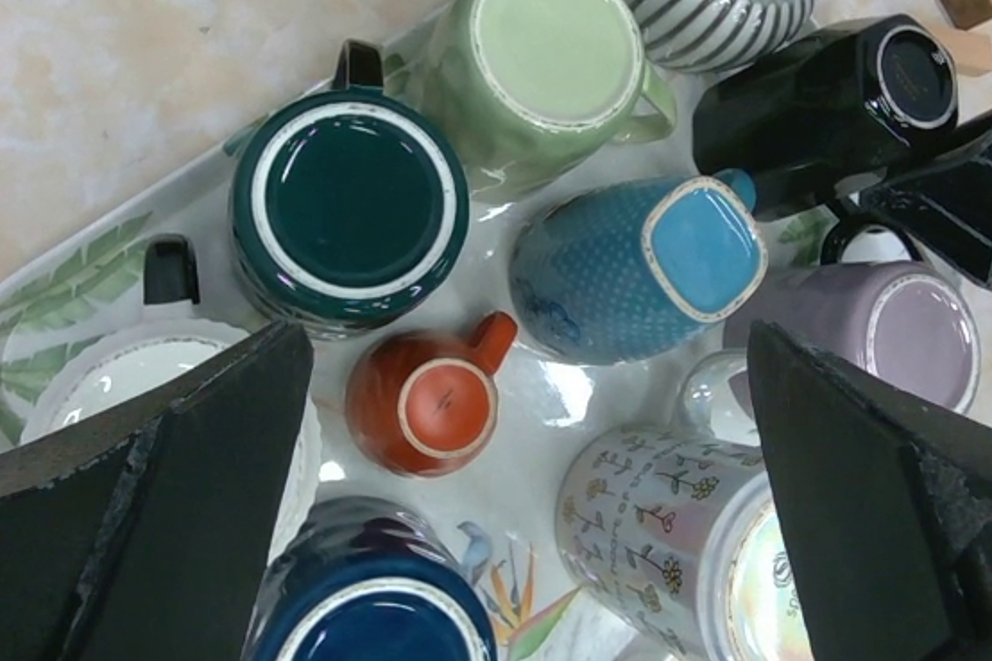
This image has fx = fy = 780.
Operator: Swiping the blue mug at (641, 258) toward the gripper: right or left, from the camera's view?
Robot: Left.
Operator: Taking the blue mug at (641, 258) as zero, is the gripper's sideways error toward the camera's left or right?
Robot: Left.
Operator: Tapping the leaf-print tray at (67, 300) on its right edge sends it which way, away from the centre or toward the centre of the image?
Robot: Away from the centre.
